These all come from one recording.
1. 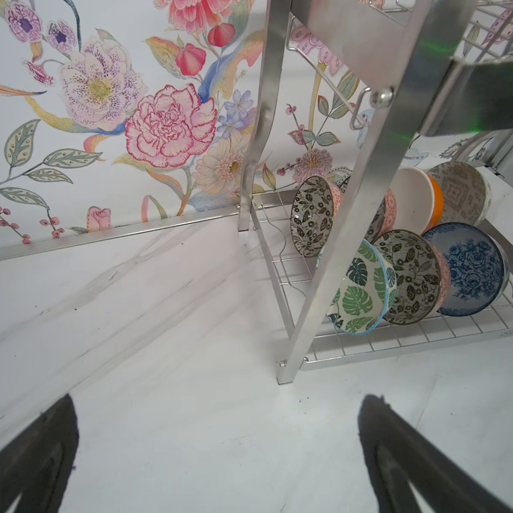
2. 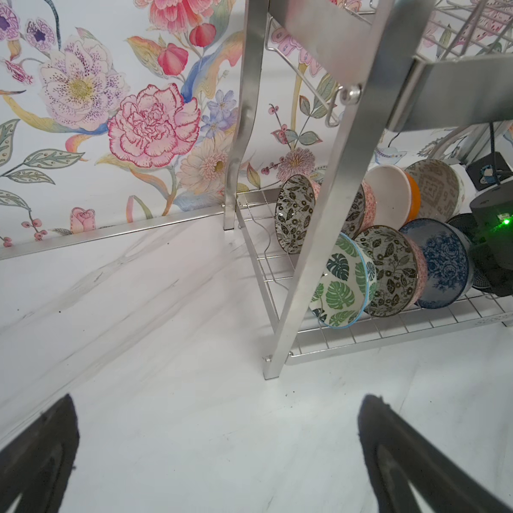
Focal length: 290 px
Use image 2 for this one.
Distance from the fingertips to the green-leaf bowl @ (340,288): 34.3 cm.
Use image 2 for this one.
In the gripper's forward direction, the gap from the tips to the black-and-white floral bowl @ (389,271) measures 26.0 cm.
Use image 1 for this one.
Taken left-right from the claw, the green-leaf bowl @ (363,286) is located 18.5 cm to the right.
